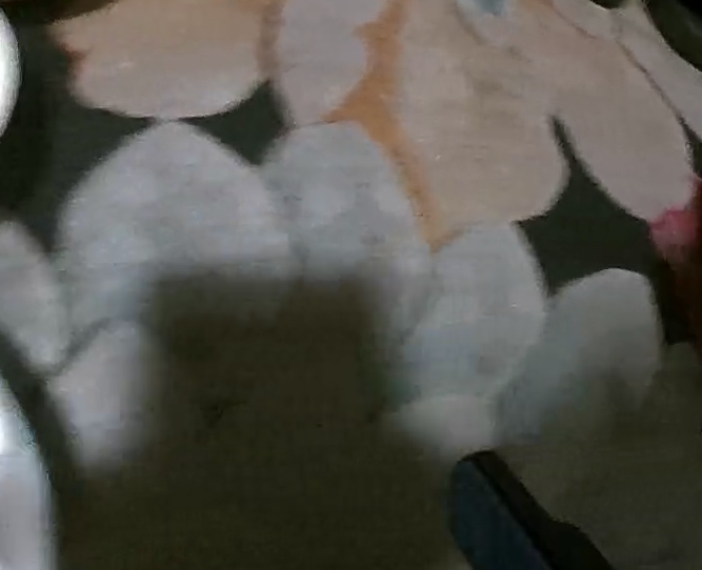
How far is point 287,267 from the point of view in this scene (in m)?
0.234

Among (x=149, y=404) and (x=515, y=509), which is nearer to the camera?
(x=515, y=509)

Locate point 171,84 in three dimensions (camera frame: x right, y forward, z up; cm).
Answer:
(-6.9, 24.2, 8.1)

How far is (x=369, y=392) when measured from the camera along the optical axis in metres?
0.230

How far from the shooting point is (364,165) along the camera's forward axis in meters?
0.260

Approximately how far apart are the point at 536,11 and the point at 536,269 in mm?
163

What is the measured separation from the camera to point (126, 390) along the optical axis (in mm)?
200

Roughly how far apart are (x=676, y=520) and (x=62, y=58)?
1.113ft

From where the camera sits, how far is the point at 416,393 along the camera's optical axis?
23.7 centimetres

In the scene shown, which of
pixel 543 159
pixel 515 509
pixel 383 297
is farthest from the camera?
pixel 543 159

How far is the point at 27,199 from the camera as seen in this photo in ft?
0.681

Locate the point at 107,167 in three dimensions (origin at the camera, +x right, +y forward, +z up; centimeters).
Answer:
(-8.8, 22.2, 4.3)

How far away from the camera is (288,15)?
0.901ft

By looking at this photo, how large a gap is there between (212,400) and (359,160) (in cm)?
11.4

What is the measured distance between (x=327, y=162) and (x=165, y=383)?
0.108 m

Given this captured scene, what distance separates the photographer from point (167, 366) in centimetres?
20.8

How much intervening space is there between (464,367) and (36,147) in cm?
18.2

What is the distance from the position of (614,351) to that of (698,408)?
0.066 m

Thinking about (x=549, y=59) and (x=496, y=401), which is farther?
(x=549, y=59)

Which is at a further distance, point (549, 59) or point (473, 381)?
point (549, 59)

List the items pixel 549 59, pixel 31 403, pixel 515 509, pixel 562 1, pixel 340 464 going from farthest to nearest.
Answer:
pixel 562 1, pixel 549 59, pixel 340 464, pixel 31 403, pixel 515 509

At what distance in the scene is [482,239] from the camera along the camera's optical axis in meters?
0.269

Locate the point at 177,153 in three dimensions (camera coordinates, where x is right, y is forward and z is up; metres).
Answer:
(-0.064, 0.233, 0.050)
